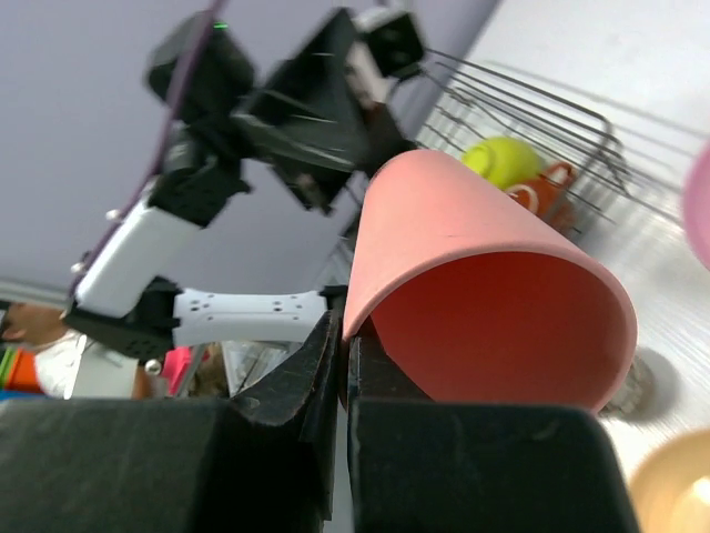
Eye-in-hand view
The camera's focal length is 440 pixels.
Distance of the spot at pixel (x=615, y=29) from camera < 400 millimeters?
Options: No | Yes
No
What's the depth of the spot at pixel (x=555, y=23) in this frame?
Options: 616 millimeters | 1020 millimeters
616 millimeters
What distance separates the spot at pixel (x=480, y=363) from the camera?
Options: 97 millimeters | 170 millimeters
170 millimeters
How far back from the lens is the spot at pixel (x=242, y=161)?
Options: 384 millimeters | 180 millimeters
384 millimeters
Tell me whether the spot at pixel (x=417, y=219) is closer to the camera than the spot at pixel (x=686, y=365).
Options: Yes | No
Yes
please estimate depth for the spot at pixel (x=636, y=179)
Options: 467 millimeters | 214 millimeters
467 millimeters
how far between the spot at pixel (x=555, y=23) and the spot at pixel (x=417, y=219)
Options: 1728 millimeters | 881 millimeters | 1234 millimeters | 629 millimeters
629 millimeters
